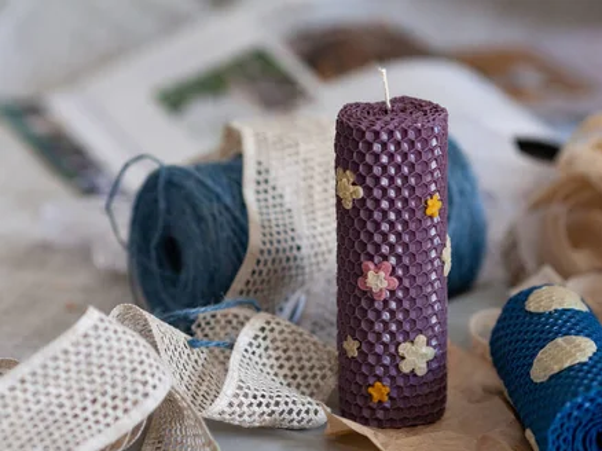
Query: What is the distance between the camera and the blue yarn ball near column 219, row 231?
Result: Around 67.0 centimeters.
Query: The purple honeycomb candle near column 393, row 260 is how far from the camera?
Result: Around 57.8 centimeters.
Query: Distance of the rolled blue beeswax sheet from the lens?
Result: The camera is 54.9 centimeters from the rolled blue beeswax sheet.
